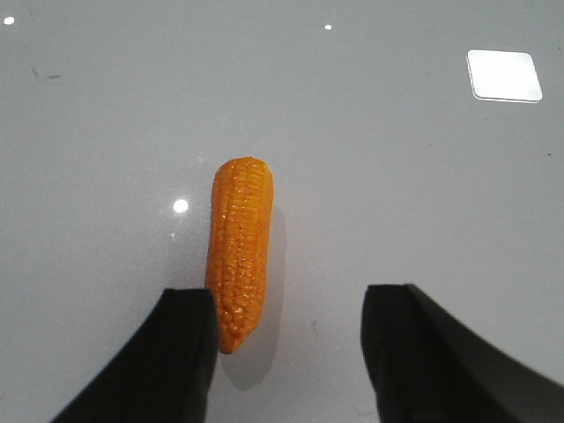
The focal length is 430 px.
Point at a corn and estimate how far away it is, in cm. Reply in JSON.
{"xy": [243, 189], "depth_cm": 29.7}
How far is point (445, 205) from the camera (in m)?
0.343
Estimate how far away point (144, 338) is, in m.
0.089
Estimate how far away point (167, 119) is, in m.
0.387
